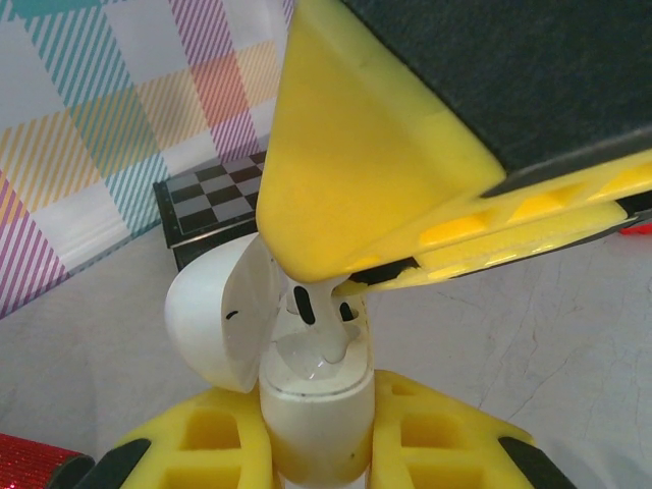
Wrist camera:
1. Find the distance between the point at (x=32, y=366) and the camera. Report lengths in inches. Roughly is fine. Return JSON.
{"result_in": 14}
2. Camera distance of the point at (x=72, y=123) in inches? Roughly is fine. Return JSON.
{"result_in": 18}
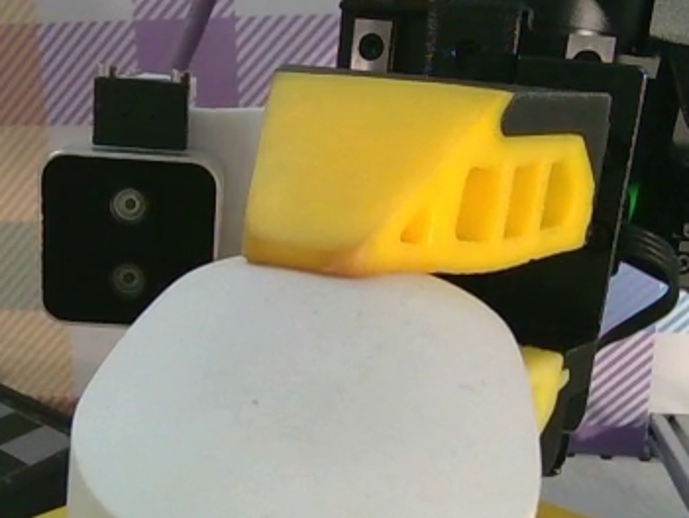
3. Find the distance between the point at (x=330, y=40) and the camera. Report lengths in inches. Roughly is fine. Return JSON.
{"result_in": 25}
4. Camera distance of the point at (x=158, y=350) in inches? Roughly is fine. Return JSON.
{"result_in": 3}
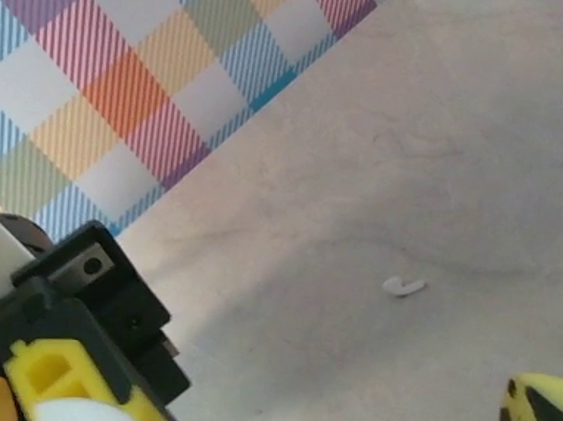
5. Find the distance between the point at (x=198, y=119) and the camera. Report lengths in inches. Roughly is fine. Return JSON.
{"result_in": 32}
6. Camera distance of the point at (x=72, y=415) in inches? Roughly is fine. Return JSON.
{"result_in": 5}
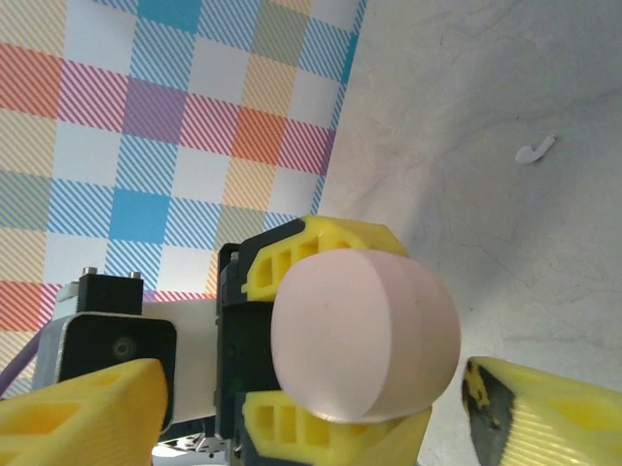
7. Find the distance between the point at (x=141, y=286) and the camera. Report lengths in inches. Roughly is fine. Return JSON.
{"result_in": 6}
8. Camera distance of the point at (x=504, y=334) in inches? Roughly is fine. Return JSON.
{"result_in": 13}
